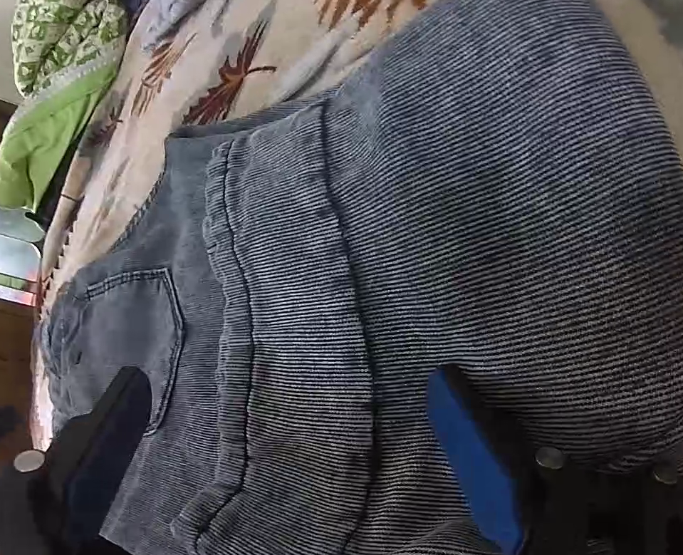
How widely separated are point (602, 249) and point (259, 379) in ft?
0.418

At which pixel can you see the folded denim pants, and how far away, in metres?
(456, 246), 0.113 metres

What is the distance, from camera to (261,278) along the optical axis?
0.540ft

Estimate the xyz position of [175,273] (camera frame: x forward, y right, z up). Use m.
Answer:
(0.239, -0.095, 0.001)

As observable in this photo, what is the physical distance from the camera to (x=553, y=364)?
0.305 ft

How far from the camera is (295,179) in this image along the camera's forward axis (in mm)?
152

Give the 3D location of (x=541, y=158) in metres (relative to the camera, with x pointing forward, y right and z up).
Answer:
(0.094, 0.048, 0.027)

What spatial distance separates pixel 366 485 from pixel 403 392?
3.1 cm

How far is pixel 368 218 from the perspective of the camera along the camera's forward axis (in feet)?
0.433

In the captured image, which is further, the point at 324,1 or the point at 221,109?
the point at 221,109

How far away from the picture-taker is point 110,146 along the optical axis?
0.538m

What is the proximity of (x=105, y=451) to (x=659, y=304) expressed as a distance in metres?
0.122

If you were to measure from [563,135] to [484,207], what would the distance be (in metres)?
0.028

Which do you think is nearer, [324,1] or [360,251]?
[360,251]

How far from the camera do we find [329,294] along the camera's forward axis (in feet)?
0.468

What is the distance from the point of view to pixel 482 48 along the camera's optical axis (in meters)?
0.100

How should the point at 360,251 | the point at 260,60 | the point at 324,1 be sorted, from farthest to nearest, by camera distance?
1. the point at 260,60
2. the point at 324,1
3. the point at 360,251

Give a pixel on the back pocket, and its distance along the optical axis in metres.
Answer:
(128, 325), 0.261 metres

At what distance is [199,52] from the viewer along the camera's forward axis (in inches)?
14.60
